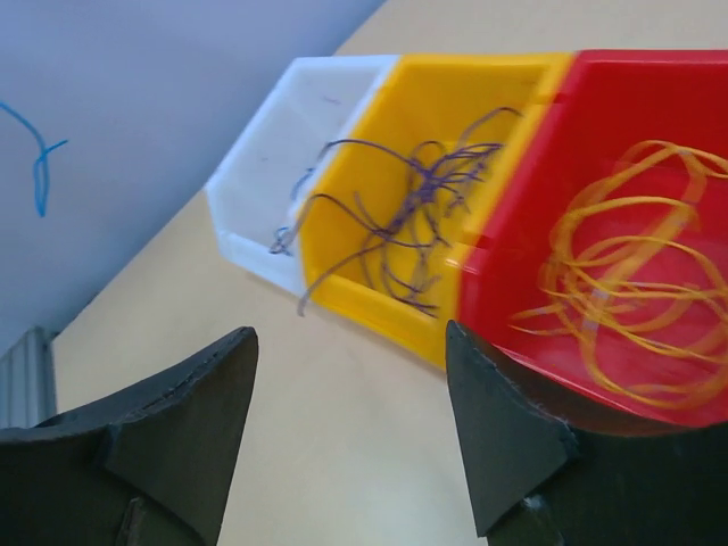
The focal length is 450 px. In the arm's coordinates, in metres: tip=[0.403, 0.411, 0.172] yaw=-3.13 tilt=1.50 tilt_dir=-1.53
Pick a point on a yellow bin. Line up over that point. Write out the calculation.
Yellow bin: at (375, 319)
Where the gripper would land: (473, 438)
Gap right in the image ≈ -0.040 m
Gap up in the image ≈ 0.068 m
Image right, in the arm's axes = (cos(yaw), sin(yaw)) = (cos(-3.13), sin(-3.13)) = (-1.000, -0.012)
Image up, in the arm's axes = (-sin(yaw), cos(yaw)) = (0.012, -1.000)
Move = gap right × image right + gap up × image up = -0.040 × (-1.000, -0.012) + 0.068 × (0.012, -1.000) = (0.041, -0.068) m
New position = tip + move = (0.403, 0.411) + (0.041, -0.068) = (0.444, 0.343) m
Distance to move = √(0.041² + (-0.068)²) = 0.079 m
Already lined up (within 0.02 m)? 0.079 ≥ 0.02, so no
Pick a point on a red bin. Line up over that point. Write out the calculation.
Red bin: at (546, 125)
Where the gripper would land: (473, 438)
Gap right in the image ≈ 0.082 m
Gap up in the image ≈ 0.123 m
Image right, in the arm's axes = (cos(yaw), sin(yaw)) = (cos(-3.13), sin(-3.13)) = (-1.000, -0.012)
Image up, in the arm's axes = (-sin(yaw), cos(yaw)) = (0.012, -1.000)
Move = gap right × image right + gap up × image up = 0.082 × (-1.000, -0.012) + 0.123 × (0.012, -1.000) = (-0.081, -0.124) m
New position = tip + move = (0.403, 0.411) + (-0.081, -0.124) = (0.322, 0.287) m
Distance to move = √((-0.081)² + (-0.124)²) = 0.148 m
Already lined up (within 0.02 m)? 0.148 ≥ 0.02, so no
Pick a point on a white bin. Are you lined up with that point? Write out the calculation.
White bin: at (245, 216)
Where the gripper would land: (473, 438)
Gap right in the image ≈ -0.158 m
Gap up in the image ≈ 0.197 m
Image right, in the arm's axes = (cos(yaw), sin(yaw)) = (cos(-3.13), sin(-3.13)) = (-1.000, -0.012)
Image up, in the arm's axes = (-sin(yaw), cos(yaw)) = (0.012, -1.000)
Move = gap right × image right + gap up × image up = -0.158 × (-1.000, -0.012) + 0.197 × (0.012, -1.000) = (0.160, -0.195) m
New position = tip + move = (0.403, 0.411) + (0.160, -0.195) = (0.563, 0.216) m
Distance to move = √(0.160² + (-0.195)²) = 0.252 m
Lined up (within 0.02 m)? 0.252 ≥ 0.02, so no
